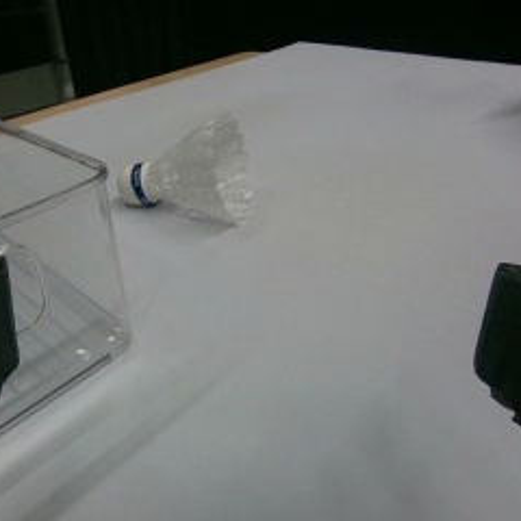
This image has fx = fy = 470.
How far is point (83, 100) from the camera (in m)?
0.478
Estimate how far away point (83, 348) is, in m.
0.190
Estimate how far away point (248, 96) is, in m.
0.475
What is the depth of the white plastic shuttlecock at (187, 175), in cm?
26.4
